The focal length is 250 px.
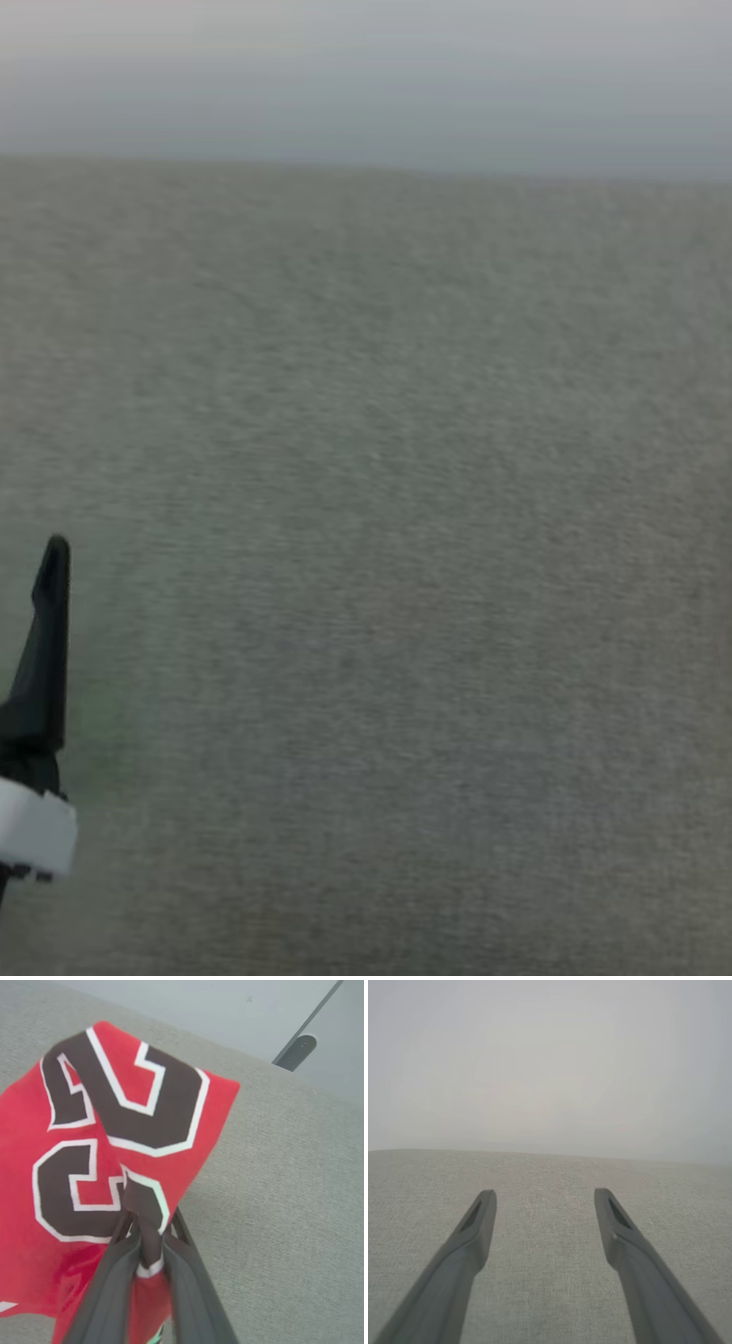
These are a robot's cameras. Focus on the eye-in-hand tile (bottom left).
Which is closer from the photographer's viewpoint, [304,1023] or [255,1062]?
[255,1062]

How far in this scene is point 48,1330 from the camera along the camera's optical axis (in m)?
0.167

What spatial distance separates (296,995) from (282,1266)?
0.395 metres

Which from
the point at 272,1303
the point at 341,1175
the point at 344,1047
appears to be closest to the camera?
the point at 272,1303

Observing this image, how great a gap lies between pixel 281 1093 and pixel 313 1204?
129 millimetres

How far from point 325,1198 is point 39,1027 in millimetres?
344

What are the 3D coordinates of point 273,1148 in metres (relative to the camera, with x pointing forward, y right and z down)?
(0.272, 0.094, -0.014)

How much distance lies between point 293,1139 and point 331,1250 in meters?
0.114

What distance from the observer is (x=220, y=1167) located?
24.4 centimetres

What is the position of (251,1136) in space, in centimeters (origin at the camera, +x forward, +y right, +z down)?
(26.9, 7.1, -2.7)

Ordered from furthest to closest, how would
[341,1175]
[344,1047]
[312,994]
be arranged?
[344,1047], [312,994], [341,1175]

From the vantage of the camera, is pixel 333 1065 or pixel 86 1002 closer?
pixel 86 1002

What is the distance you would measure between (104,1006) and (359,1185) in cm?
35.1

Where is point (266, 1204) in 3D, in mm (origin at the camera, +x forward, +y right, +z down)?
(247, 78, 40)

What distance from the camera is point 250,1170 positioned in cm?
25.4

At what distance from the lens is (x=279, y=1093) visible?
0.306m

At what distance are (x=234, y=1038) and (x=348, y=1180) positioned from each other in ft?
1.098

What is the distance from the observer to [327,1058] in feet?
1.944

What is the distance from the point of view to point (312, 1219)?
0.847 feet

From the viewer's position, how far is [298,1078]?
0.328 meters

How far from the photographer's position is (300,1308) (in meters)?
0.226

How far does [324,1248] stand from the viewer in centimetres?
25.1

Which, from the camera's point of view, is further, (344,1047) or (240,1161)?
(344,1047)
